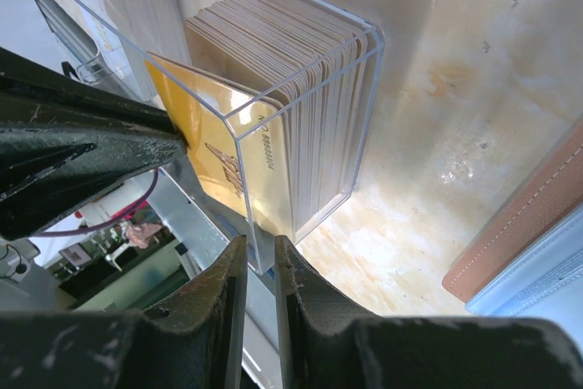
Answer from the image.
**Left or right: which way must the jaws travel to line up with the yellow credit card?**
Left

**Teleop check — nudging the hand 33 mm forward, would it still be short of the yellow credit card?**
No

